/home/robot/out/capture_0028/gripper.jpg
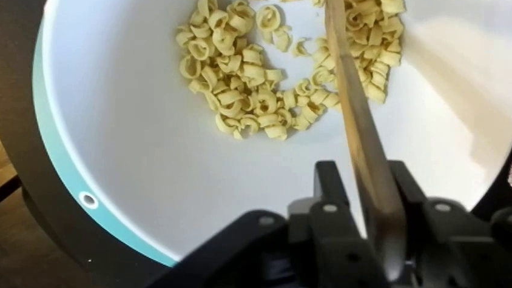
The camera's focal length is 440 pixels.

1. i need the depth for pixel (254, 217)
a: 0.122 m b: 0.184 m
a
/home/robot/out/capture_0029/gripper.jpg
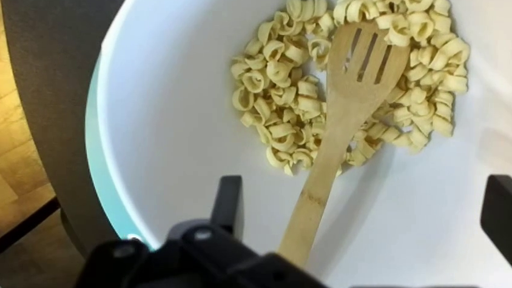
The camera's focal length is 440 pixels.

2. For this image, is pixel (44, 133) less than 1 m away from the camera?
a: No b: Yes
b
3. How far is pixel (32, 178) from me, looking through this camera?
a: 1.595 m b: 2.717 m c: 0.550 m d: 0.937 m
a
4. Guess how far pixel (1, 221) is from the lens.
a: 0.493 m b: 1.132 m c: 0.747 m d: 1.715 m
d
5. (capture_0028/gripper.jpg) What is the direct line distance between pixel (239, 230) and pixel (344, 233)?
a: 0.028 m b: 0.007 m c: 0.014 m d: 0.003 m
a
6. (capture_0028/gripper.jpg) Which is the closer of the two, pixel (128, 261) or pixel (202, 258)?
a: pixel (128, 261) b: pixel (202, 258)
b
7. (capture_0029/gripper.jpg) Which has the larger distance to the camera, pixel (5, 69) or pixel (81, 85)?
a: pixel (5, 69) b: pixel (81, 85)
a
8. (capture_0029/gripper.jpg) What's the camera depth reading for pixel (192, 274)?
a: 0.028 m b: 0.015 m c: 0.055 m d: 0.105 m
d
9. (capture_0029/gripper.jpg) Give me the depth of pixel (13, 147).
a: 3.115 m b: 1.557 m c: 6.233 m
b
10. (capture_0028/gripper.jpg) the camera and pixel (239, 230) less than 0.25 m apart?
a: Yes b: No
a
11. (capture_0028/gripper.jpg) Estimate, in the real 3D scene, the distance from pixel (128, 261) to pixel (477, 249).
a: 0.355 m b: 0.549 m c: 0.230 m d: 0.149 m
b
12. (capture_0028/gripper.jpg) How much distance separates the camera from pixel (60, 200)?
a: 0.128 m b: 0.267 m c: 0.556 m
c
